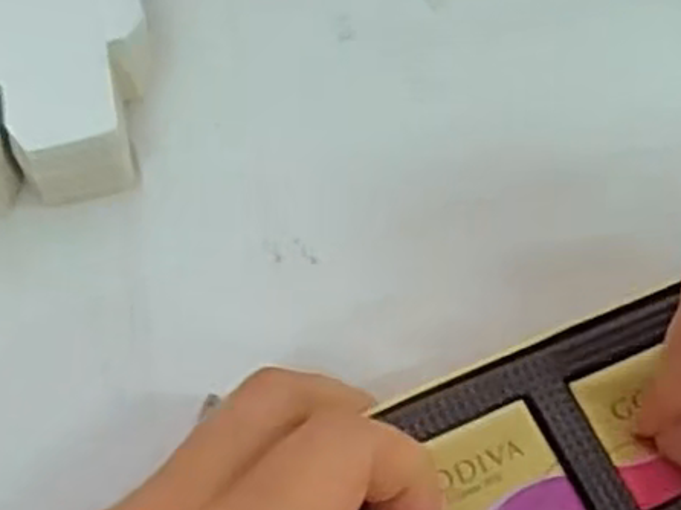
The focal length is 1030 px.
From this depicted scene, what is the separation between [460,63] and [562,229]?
61mm

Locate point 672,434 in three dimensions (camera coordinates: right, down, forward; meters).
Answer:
(0.071, 0.038, 0.220)

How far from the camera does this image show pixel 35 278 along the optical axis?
0.868ft

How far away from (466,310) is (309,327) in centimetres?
4.2

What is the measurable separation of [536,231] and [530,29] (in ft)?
0.223

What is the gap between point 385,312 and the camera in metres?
0.270

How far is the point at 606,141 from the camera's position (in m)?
0.298

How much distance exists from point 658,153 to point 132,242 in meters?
0.152

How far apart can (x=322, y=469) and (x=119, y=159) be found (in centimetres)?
11.5

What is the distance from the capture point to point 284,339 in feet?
0.864

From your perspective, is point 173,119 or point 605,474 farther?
point 173,119

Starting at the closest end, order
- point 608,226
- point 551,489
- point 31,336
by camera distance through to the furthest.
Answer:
point 551,489 → point 31,336 → point 608,226

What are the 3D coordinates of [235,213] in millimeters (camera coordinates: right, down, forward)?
(-28, -11, 278)

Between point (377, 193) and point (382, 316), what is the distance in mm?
38

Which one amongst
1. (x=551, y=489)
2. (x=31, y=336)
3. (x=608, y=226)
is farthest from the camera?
(x=608, y=226)

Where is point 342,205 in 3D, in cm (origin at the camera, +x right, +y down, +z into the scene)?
(0.1, -1.4, 28.4)

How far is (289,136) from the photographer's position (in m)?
0.291

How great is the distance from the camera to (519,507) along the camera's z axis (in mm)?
214

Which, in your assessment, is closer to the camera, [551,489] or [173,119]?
[551,489]

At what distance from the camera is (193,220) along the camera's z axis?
27.6 centimetres

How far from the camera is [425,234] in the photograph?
0.283 m

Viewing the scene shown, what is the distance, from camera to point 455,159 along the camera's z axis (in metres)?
0.295

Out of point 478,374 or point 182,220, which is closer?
point 478,374
